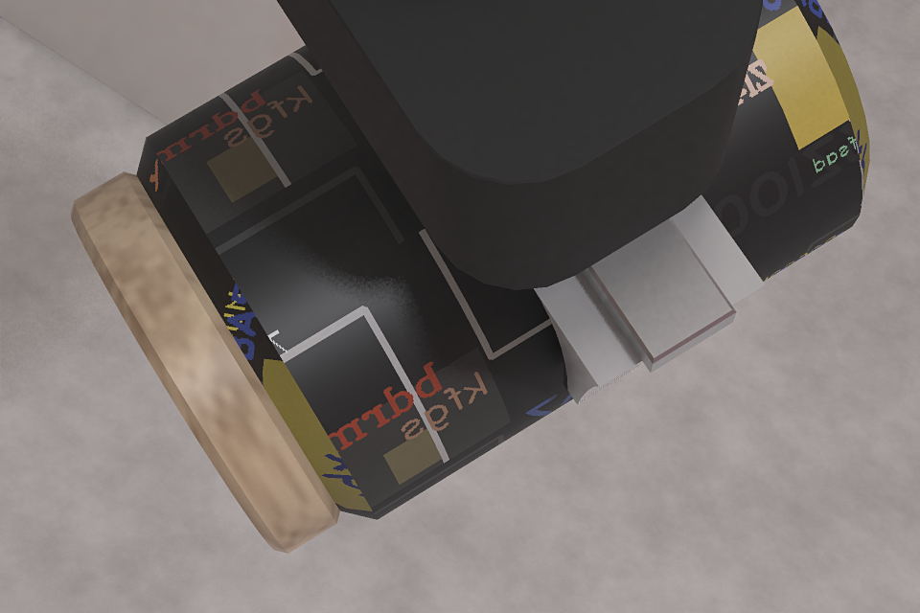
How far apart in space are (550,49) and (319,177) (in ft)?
0.357

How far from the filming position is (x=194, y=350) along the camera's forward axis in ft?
1.007

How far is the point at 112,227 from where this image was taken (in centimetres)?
31.9

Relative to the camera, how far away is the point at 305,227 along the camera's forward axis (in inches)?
12.11

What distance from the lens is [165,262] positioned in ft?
1.021

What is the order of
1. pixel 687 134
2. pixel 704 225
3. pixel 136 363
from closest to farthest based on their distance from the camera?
pixel 687 134 < pixel 704 225 < pixel 136 363

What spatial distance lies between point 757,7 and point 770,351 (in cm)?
169.3

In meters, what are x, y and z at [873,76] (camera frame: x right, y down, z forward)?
(0.521, -0.290, 2.214)

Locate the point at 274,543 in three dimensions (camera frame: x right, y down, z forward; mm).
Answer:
(-35, 45, 331)

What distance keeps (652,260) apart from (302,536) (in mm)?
118

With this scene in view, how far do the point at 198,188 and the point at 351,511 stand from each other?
0.071m

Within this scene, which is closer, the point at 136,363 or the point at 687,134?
the point at 687,134

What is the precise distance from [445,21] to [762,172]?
127mm

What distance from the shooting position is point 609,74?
207 mm

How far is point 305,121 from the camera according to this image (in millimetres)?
317

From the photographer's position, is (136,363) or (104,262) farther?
(136,363)

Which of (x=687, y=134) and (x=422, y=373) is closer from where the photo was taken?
(x=687, y=134)

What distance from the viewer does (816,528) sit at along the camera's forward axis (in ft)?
5.692

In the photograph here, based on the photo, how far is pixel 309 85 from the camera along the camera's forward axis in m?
0.323

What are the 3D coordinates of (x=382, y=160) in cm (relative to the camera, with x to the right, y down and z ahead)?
(-1.1, -2.1, 24.8)

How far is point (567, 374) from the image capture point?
0.313 meters

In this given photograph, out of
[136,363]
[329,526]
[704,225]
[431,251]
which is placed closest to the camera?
[704,225]
